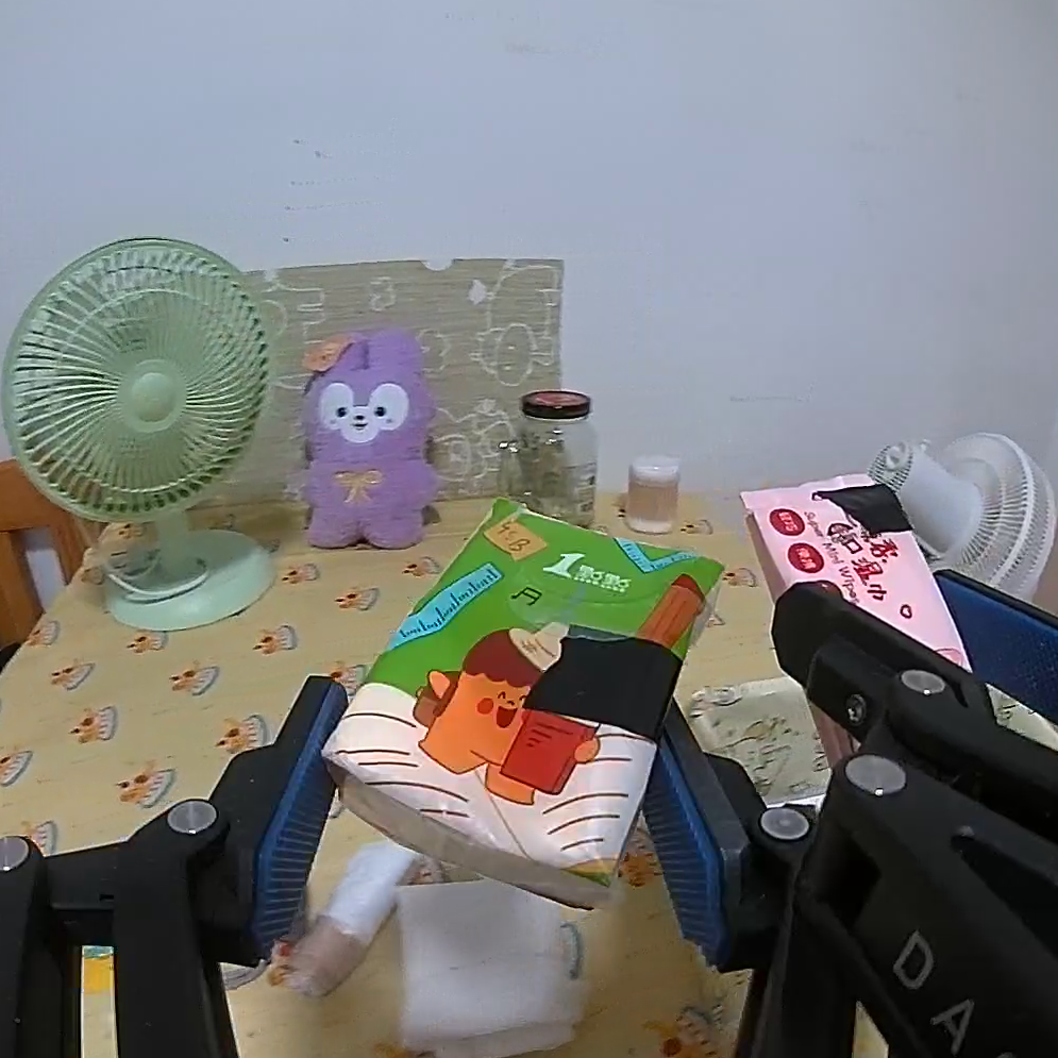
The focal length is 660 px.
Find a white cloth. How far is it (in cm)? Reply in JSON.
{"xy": [489, 968], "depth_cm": 23.3}
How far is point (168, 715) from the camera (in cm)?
42.2
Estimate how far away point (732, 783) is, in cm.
8.4
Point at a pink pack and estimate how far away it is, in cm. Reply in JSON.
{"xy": [808, 535], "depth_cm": 13.4}
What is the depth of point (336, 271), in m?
0.662
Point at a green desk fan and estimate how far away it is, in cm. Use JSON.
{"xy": [135, 372], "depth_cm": 40.5}
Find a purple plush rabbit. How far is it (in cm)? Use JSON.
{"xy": [371, 401], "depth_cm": 64.7}
